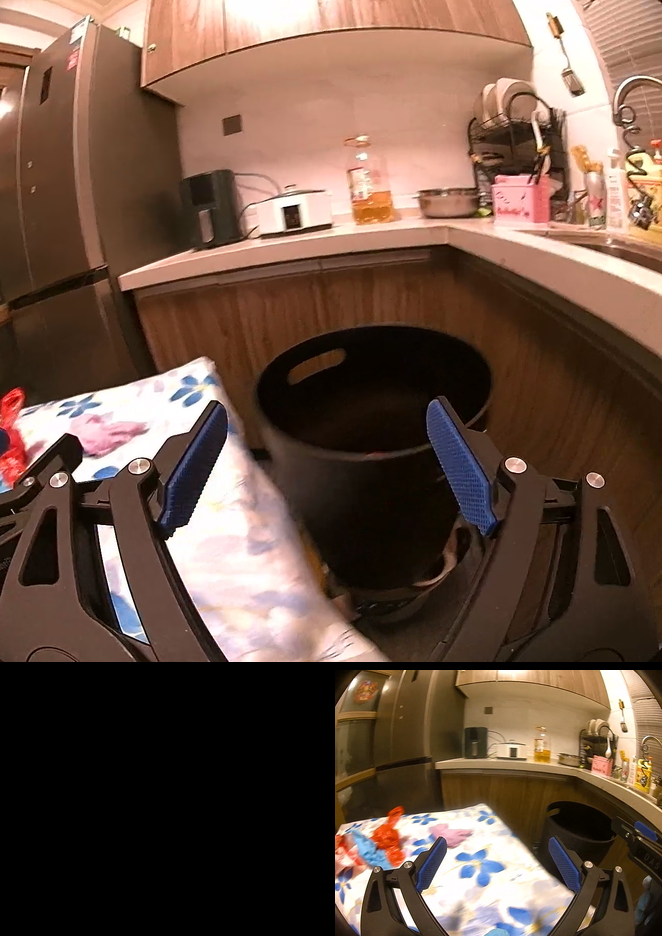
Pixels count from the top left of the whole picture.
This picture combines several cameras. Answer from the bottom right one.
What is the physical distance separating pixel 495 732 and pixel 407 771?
0.927 metres

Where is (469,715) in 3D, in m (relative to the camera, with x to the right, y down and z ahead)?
(-0.309, -0.974, 1.113)

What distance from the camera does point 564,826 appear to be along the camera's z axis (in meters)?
0.396

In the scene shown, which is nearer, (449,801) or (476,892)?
(476,892)

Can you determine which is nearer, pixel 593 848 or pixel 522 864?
pixel 593 848

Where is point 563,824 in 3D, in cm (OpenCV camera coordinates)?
(23.1, 7.1, 39.5)

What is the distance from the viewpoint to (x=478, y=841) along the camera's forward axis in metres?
0.311

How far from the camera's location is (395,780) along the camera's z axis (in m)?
0.736

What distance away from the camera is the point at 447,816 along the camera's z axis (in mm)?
432

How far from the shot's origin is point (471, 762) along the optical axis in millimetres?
771

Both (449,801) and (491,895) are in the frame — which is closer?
(491,895)

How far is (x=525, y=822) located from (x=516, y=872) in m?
0.712

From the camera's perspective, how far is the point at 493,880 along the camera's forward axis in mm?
196

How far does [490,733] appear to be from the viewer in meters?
1.171

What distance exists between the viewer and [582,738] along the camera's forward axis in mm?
1043

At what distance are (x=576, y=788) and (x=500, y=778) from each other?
0.529 m

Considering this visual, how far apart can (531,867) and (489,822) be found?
21.2cm
